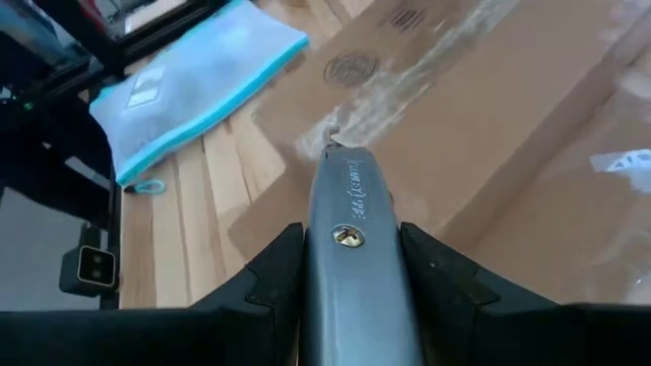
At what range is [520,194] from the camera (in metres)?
0.298

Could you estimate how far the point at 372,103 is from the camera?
0.908 feet

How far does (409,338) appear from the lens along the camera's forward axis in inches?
2.75

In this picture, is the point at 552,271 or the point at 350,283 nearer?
the point at 350,283

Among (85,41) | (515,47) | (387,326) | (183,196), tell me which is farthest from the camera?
(85,41)

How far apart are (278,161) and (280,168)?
1.1 cm

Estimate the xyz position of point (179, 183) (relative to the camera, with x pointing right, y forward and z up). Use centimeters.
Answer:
(-18.9, 44.2, 0.2)

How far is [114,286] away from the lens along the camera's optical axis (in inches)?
15.21

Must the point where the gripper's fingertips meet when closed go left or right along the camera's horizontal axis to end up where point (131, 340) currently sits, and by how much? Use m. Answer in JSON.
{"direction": "left", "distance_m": 0.032}

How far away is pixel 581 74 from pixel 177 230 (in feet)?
1.373

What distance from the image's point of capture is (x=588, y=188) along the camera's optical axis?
0.930 feet

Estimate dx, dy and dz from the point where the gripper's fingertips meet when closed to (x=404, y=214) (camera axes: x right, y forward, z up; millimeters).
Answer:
(44, 108, -1)

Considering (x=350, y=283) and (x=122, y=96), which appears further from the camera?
(x=122, y=96)

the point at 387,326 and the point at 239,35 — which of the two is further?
the point at 239,35

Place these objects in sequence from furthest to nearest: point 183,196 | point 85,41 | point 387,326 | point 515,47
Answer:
point 85,41, point 183,196, point 515,47, point 387,326

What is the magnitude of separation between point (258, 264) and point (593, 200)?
0.317m

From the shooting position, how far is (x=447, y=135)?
239mm

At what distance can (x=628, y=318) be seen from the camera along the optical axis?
0.118 feet

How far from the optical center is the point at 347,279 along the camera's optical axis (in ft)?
0.257

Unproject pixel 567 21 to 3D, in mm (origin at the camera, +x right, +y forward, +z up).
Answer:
(191, 256, 127)

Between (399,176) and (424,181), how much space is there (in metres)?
0.018

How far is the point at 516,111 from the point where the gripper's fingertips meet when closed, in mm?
190

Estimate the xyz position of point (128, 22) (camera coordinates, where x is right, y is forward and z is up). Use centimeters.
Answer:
(-39.6, 67.7, 33.3)

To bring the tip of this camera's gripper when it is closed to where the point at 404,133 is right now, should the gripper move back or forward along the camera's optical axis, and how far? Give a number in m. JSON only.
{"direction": "forward", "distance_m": 0.143}

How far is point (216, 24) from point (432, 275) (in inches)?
23.72

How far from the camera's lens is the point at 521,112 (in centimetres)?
23.1

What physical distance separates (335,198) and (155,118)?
1.433 ft
